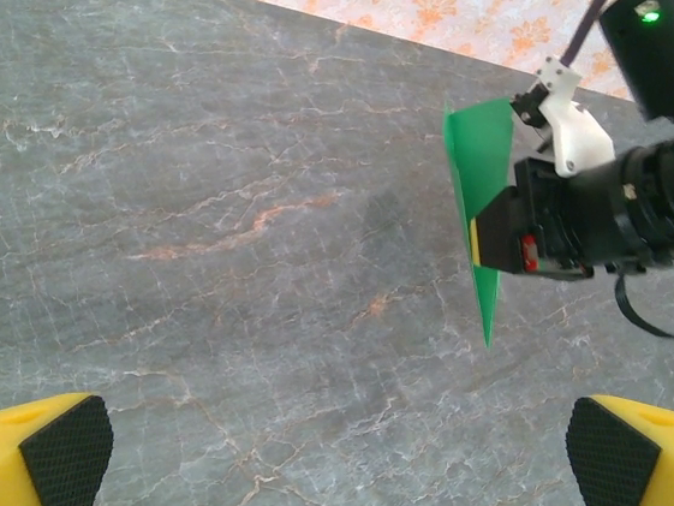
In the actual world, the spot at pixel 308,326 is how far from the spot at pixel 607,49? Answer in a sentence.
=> The spot at pixel 308,326 and the spot at pixel 607,49 sit about 59.6 centimeters from each other.
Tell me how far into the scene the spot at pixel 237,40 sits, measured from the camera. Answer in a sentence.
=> The camera is separated from the spot at pixel 237,40 by 45.7 centimeters.
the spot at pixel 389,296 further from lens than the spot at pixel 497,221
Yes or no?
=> yes
